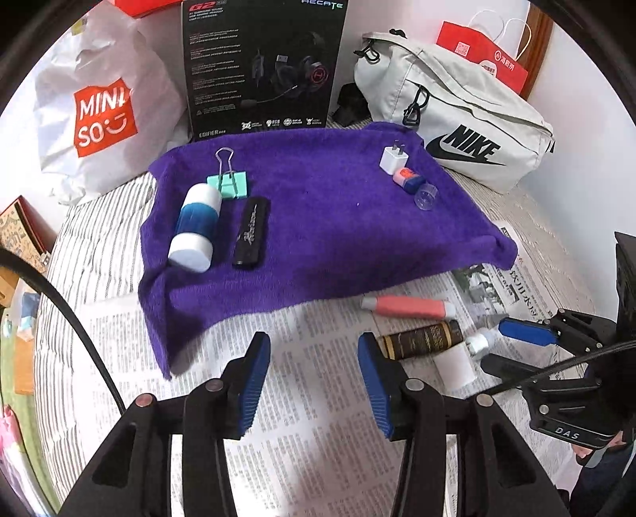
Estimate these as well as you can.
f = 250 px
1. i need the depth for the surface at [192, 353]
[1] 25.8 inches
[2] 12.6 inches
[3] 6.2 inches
3
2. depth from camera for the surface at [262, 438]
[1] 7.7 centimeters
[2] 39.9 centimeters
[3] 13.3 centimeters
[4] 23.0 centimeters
3
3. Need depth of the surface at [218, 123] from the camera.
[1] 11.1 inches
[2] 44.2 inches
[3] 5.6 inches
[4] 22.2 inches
1
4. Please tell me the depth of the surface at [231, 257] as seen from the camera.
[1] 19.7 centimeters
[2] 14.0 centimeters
1
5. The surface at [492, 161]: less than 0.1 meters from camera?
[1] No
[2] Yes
1
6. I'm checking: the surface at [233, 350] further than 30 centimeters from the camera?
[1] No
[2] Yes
1
